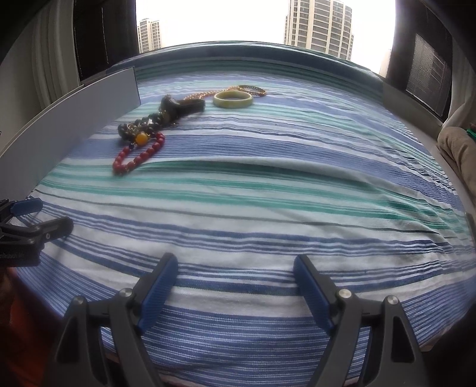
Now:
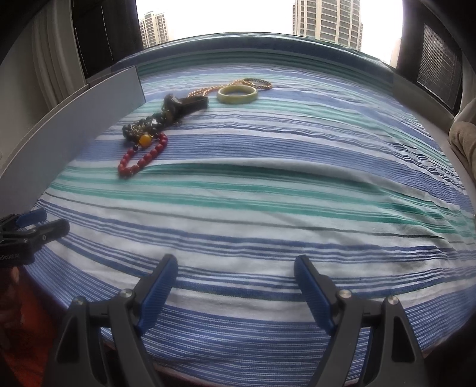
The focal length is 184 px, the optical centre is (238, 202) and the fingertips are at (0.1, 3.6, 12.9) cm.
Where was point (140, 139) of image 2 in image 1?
[136, 138]
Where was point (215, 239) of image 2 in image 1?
[217, 234]
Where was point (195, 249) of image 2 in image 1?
[197, 245]
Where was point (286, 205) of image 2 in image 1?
[287, 201]
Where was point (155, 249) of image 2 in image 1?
[153, 246]
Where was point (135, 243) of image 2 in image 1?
[131, 239]
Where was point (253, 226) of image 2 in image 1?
[256, 222]
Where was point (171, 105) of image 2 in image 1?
[169, 106]
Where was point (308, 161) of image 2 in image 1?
[307, 161]
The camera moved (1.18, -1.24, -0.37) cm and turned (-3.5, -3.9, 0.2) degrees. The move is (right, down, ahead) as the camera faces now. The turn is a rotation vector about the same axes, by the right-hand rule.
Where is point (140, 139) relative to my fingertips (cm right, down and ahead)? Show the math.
Same point in image 1: (136, 138)
Lens distortion: too large to triangulate
Estimated depth ≈ 21.3 cm
Right of the camera ≈ -13.3 cm
Down from the camera ≈ -8.5 cm
From the fingertips = (right, down, depth) − fingertips = (-13.3, -8.5, 21.3) − (0.1, 3.6, 12.9) = (-13.4, -12.1, 8.4) cm
If I closed now, would that point be between the fingertips? no
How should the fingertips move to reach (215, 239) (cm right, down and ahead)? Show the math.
Same point in image 1: (217, 234)
Lens distortion: small
Without the rotation = (217, 234) rotated by (3.5, 3.9, -0.2) degrees = (230, 222)
Disparity in y = 222 − 239 = -17 px
Pixels from centre = 222 − 202 = 20 px
Depth = (focal length × move down − pixels from centre × move ahead) ÷ disparity = (184 × (-1.24) − 20 × (-0.37)) ÷ (-17) = (-228.16 − (-7.4)) ÷ (-17) = -220.76 ÷ (-17) = 13.0 cm
Right of the camera = (x − centre x) × depth ÷ focal length = (215 − 238) × 13.0 ÷ 184 = -1.6 cm
Down from the camera = (y − centre y) × depth ÷ focal length = (239 − 202) × 13.0 ÷ 184 = 2.6 cm
From the fingertips = (right, down, depth) − fingertips = (-1.6, 2.6, 13.0) − (0.1, 3.6, 12.9) = (-1.7, -1.0, 0.1) cm
If I closed now, would that point be between the fingertips? yes
